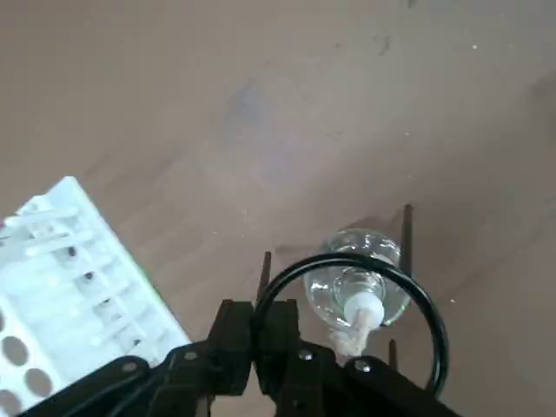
nearer to lens (the rack near 70,278 / the surface at 371,201):
surface at 371,201
nearer item, the surface at 373,311 vs the surface at 496,23:
surface at 373,311
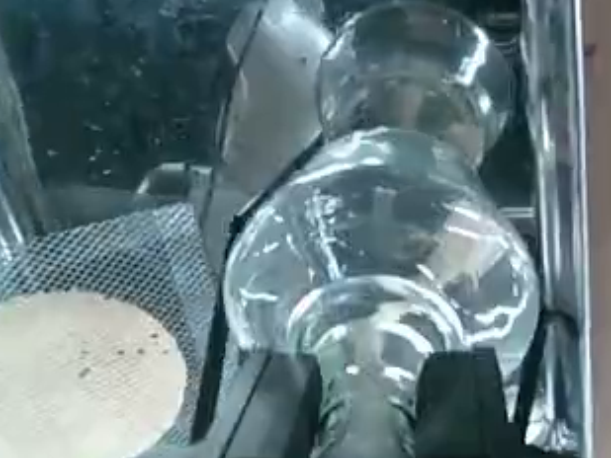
nearer to lens (the surface at 271,265 / the surface at 230,190):
surface at 271,265
nearer item, the surface at 289,451 vs the surface at 552,378:
surface at 289,451
